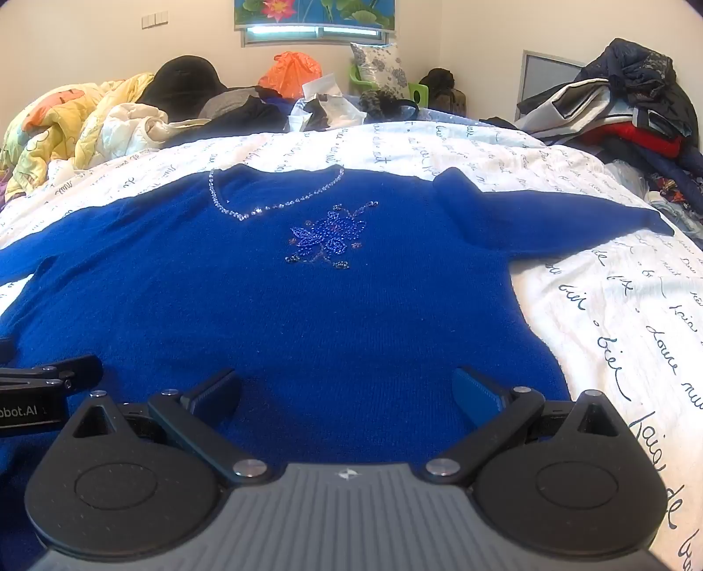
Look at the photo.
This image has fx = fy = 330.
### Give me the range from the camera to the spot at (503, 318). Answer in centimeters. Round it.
Estimated at 17 centimeters.

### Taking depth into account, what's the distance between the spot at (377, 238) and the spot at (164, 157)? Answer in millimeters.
Estimated: 522 millimeters.

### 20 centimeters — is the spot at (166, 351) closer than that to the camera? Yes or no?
yes

